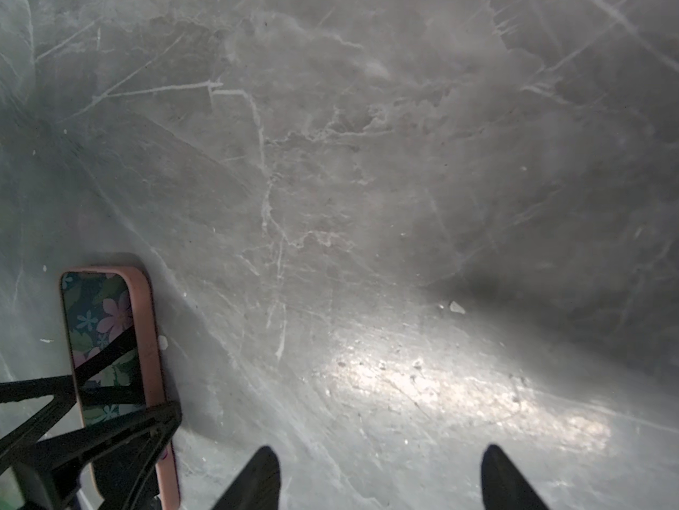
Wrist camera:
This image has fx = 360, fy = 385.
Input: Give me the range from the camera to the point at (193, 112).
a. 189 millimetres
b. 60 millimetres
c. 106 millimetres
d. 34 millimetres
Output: a.
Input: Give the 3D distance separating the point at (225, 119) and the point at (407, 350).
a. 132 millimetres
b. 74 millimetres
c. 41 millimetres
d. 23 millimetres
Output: a.
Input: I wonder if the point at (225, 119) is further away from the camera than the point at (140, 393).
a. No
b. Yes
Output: a.
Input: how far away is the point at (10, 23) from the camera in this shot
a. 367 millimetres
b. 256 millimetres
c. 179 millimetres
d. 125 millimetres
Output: b.
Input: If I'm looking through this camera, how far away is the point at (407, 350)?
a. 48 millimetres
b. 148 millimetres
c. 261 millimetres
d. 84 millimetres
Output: b.
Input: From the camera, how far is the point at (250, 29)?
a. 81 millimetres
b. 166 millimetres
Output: b.
